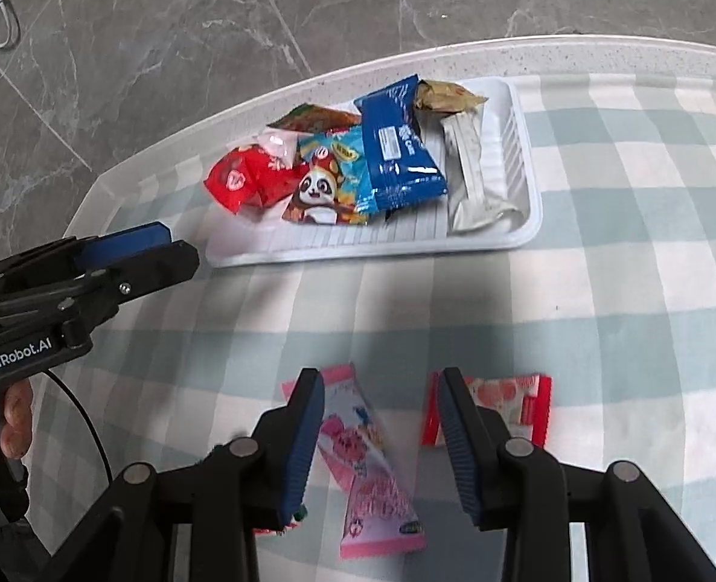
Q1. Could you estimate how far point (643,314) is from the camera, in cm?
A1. Approx. 16.9 centimetres

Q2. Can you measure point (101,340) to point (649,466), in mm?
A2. Approx. 500 millimetres

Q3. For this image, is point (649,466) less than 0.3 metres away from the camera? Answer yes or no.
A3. Yes

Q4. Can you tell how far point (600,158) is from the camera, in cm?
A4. Approx. 22.8 centimetres

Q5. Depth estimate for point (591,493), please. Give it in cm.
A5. Approx. 6.1 centimetres

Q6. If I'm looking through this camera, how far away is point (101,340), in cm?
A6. Approx. 35.4 centimetres

